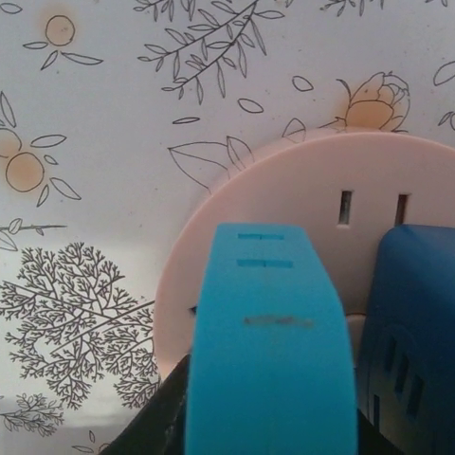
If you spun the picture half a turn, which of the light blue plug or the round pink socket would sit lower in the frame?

the round pink socket

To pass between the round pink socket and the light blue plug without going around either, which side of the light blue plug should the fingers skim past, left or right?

right

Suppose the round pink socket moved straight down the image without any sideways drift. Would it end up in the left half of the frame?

no

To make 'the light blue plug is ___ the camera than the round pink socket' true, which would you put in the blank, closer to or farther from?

closer to

